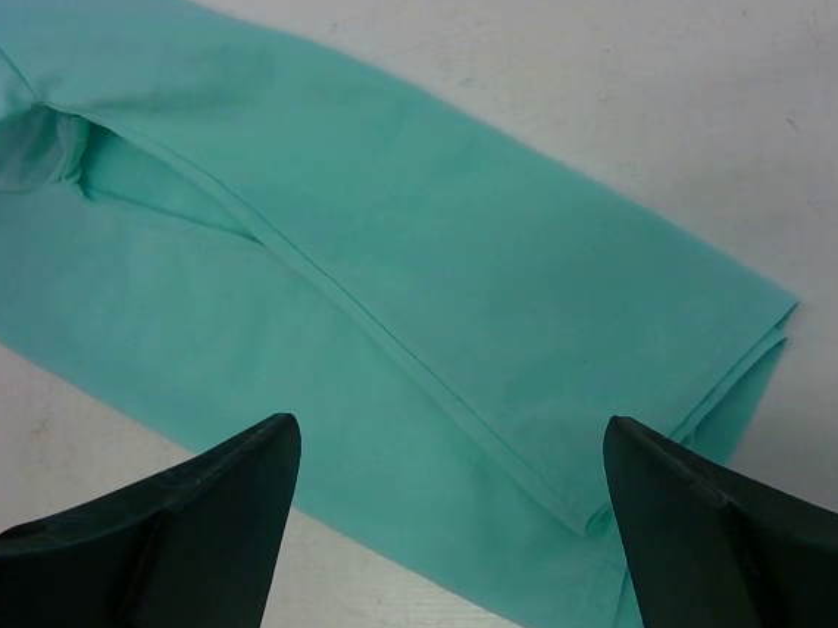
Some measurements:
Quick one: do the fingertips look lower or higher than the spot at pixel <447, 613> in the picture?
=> The fingertips are higher in the picture.
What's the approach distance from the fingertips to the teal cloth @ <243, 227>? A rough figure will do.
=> Estimated 7 inches.
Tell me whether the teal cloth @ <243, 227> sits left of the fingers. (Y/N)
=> Y
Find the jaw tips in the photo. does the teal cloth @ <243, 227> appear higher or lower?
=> The teal cloth @ <243, 227> is higher in the photo.
